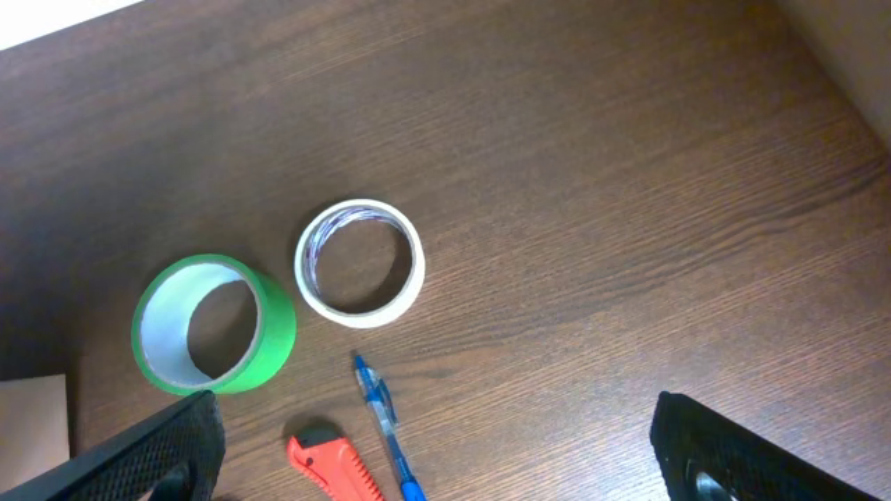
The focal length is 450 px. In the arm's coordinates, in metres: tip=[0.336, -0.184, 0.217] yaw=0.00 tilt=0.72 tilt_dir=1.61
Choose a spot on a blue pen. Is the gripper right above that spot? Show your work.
Blue pen: pixel (372, 384)
Spot straight below the gripper: (454, 395)
Error right in the image ≈ -0.056 m
Error up in the image ≈ 0.006 m
Image right, in the arm's axes = (cos(yaw), sin(yaw)) = (cos(0.00), sin(0.00)) = (1.000, 0.000)
Image up, in the arm's axes = (-sin(yaw), cos(yaw)) = (0.000, 1.000)
Move = error right × image right + error up × image up = -0.056 × (1.000, 0.000) + 0.006 × (0.000, 1.000) = (-0.056, 0.006) m
Goal = tip + move = (0.336, -0.184) + (-0.056, 0.006) = (0.280, -0.178) m
Length of the move = √((-0.056)² + 0.006²) = 0.056 m
Lined up (within 0.02 m)? 0.056 ≥ 0.02, so no
